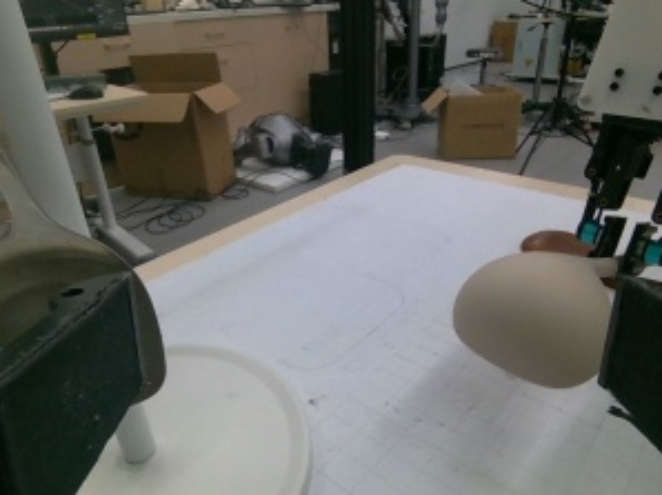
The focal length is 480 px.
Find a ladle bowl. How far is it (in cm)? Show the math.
Position in the image: (534, 316)
Endpoints: (525, 378), (538, 252)
Size in the image = √((538 - 525)² + (378 - 252)²) = 127 px
True size ≈ 6.9 cm
Distance = focal length × true size / size in the image = 480 × 6.9 / 127 = 26.1 cm
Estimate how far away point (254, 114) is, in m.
3.262
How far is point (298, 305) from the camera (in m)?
0.445
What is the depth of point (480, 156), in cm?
284.5
